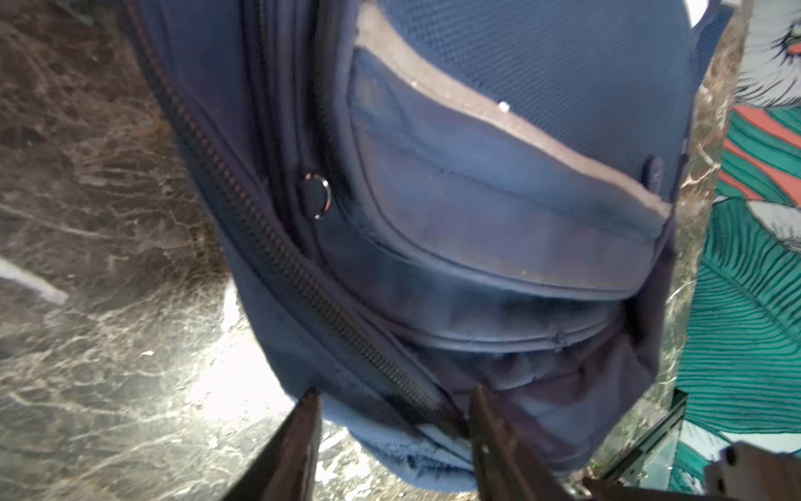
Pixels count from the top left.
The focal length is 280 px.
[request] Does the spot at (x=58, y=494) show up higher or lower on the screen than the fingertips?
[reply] In the frame, the spot at (x=58, y=494) appears lower than the fingertips.
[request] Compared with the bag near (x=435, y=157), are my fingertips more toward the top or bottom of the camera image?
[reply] The fingertips are closer to the bottom edge than the bag near (x=435, y=157).
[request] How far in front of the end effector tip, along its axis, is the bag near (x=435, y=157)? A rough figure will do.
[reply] The gripper's remaining advance to be level with the bag is 30 millimetres.
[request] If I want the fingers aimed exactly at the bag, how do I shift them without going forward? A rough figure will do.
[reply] Relative to where the gripper currently aims, the bag lies 14 millimetres to the right and 70 millimetres up.
